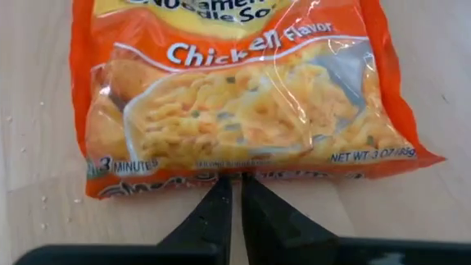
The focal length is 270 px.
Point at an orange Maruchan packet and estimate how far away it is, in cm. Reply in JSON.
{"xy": [229, 86], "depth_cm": 9.7}
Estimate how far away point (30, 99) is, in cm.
13.1
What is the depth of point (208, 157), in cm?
9.5
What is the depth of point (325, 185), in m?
0.12
